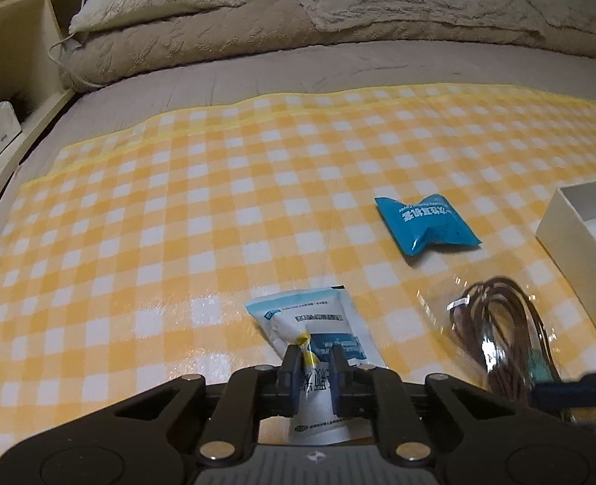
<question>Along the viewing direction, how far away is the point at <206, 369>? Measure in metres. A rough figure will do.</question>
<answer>0.17</answer>
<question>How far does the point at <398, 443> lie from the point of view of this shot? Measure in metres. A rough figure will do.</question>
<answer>0.06</answer>
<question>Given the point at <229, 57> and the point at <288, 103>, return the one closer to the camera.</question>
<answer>point at <288, 103></answer>
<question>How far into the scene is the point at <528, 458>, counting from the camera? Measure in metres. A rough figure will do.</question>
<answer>0.04</answer>
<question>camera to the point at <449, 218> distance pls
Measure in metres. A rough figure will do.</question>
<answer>0.23</answer>
